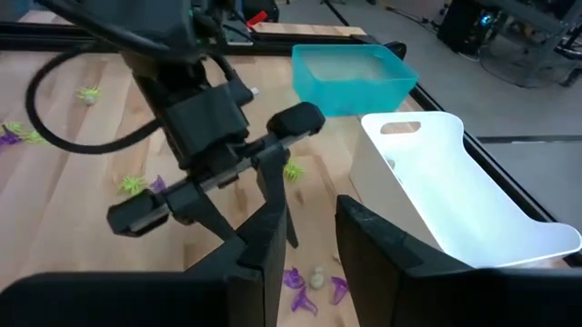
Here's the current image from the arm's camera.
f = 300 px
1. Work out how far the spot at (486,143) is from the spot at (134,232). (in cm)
222.5 centimetres
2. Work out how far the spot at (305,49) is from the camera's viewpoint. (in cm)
49.8 centimetres
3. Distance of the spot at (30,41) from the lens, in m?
0.495 metres
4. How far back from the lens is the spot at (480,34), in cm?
291.2 centimetres
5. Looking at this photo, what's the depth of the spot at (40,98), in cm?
41.1 centimetres
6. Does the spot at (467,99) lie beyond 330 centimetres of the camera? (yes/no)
No
